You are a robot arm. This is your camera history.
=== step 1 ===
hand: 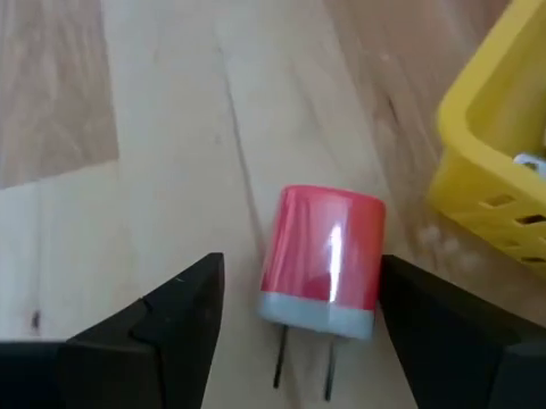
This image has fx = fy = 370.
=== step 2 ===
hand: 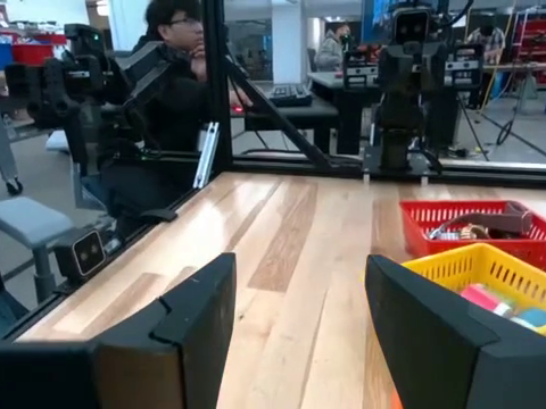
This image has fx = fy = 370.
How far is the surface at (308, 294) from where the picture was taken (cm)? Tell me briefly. Depth: 39.9 centimeters.
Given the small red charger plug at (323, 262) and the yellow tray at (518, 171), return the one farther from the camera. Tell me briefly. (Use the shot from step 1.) The small red charger plug, by depth.
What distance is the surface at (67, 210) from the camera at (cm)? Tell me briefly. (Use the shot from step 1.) That's 12.6 centimeters.
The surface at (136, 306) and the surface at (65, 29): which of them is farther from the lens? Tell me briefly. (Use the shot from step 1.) The surface at (65, 29) lies farther out.
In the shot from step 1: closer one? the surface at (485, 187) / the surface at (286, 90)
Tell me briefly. The surface at (485, 187) is nearer the lens.
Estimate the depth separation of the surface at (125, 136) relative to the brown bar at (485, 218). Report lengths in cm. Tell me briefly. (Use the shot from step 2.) The surface at (125, 136) sits 38.8 centimeters further back.
